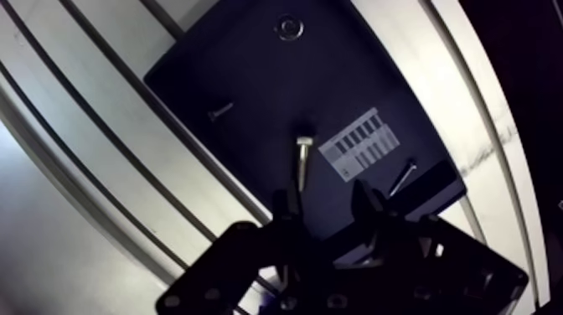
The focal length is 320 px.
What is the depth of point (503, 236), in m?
0.26
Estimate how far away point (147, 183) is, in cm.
25.7
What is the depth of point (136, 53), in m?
0.21
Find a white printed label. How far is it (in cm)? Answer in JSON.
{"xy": [366, 142], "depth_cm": 22.2}
